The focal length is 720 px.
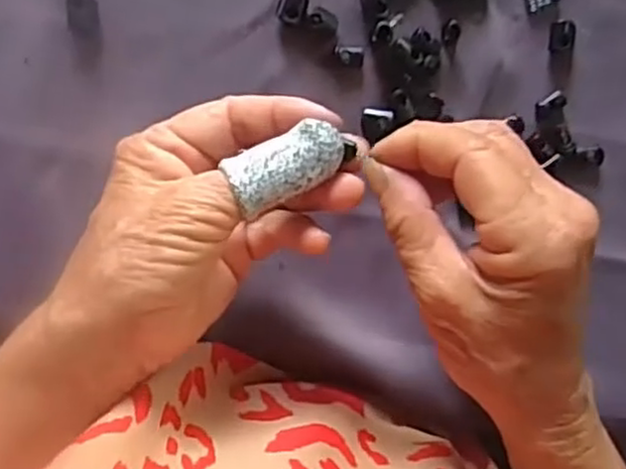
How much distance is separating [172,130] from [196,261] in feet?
0.19

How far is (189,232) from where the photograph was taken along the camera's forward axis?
0.25 metres

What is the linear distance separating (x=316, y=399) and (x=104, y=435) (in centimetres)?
10.8

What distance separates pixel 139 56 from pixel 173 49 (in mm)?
15

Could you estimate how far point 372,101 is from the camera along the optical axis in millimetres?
332

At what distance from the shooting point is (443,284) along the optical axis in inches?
9.91

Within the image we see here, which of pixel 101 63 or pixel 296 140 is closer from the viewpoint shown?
pixel 296 140

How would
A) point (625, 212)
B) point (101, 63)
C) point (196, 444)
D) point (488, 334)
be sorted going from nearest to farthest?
point (488, 334)
point (196, 444)
point (101, 63)
point (625, 212)

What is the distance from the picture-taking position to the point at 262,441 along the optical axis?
0.941 feet

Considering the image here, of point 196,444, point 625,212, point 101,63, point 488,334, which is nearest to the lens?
point 488,334

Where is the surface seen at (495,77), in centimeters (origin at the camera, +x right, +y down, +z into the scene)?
(8.6, -7.4, 33.5)

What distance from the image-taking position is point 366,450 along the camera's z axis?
0.32 metres

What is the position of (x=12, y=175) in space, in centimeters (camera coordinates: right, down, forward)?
(-13.4, -2.7, 32.3)

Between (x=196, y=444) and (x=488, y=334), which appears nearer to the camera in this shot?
(x=488, y=334)

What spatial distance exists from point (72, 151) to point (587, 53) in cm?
24.7

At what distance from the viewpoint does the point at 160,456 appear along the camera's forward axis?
264 mm

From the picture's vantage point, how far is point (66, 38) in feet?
1.04

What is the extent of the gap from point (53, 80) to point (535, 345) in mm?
231

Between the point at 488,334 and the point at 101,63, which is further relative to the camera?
the point at 101,63

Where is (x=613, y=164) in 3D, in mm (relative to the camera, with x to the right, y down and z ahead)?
(150, -35, 354)

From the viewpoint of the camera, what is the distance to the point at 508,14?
1.093ft

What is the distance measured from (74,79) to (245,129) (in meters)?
0.10

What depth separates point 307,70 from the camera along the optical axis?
33.1 centimetres
